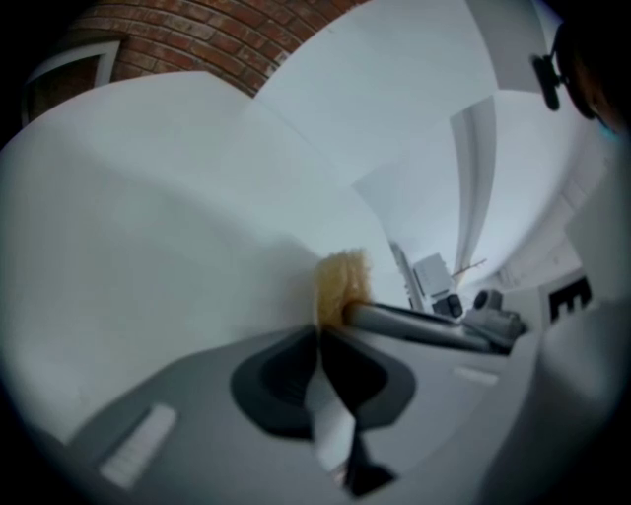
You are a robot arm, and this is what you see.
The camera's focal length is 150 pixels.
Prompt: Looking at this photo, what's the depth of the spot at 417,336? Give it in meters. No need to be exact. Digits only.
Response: 0.08

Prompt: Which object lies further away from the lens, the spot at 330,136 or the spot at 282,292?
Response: spot at 330,136

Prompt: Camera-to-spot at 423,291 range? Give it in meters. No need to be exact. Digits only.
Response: 0.96

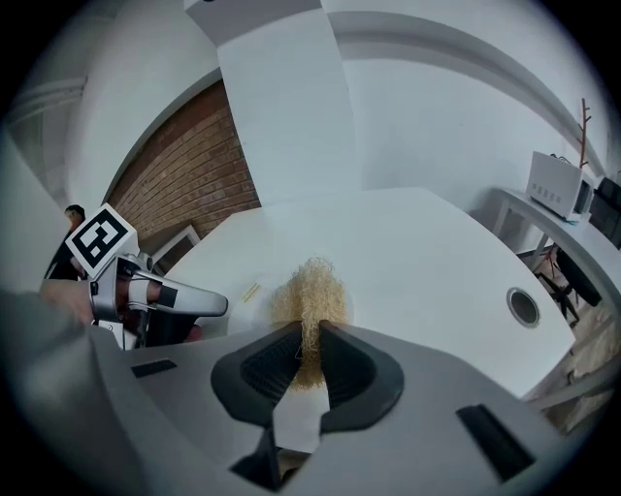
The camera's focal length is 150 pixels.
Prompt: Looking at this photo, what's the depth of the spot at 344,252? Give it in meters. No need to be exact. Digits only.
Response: 0.25

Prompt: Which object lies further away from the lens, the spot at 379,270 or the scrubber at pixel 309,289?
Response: spot at 379,270

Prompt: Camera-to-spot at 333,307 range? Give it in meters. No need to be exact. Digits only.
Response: 0.11

